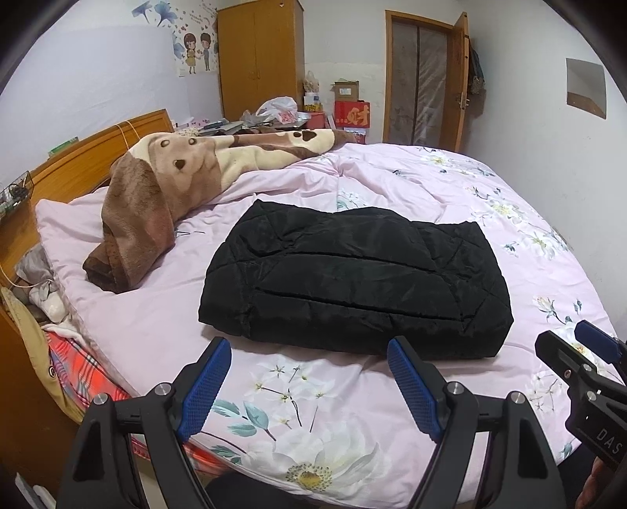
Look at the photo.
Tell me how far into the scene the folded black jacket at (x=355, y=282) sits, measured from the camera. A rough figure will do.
354 mm or so.
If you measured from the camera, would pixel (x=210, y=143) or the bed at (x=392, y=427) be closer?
The bed at (x=392, y=427) is closer to the camera.
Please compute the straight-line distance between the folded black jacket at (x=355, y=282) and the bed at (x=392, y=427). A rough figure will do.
The distance is about 220 mm.
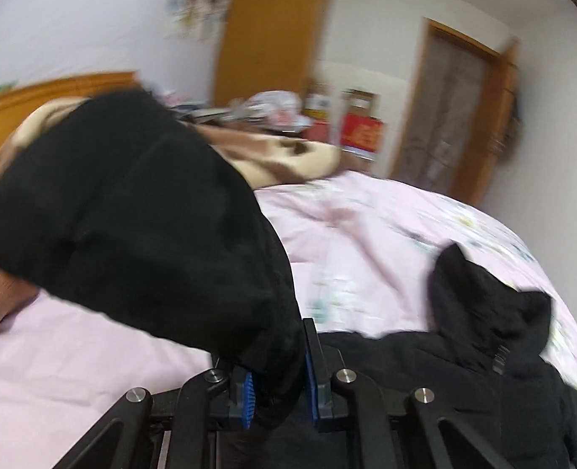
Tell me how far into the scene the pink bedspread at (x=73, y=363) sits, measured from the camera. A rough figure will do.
220 mm or so.
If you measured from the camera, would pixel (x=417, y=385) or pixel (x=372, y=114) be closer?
Pixel (x=417, y=385) is closer to the camera.
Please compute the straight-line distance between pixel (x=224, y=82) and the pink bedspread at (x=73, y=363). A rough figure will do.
The distance is about 2271 mm.
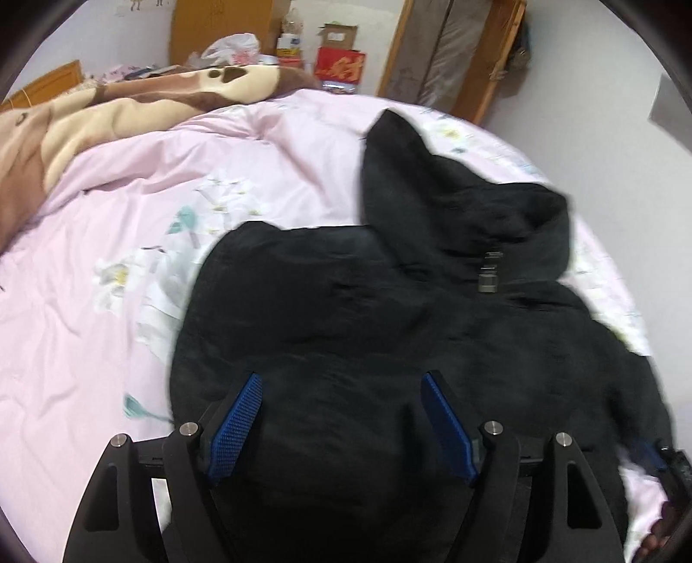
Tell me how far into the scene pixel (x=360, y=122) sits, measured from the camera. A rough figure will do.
540 mm or so.
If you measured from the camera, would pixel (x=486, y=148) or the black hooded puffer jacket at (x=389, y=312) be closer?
The black hooded puffer jacket at (x=389, y=312) is closer to the camera.
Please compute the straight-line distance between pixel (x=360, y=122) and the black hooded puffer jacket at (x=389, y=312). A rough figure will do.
The distance is about 576 mm.
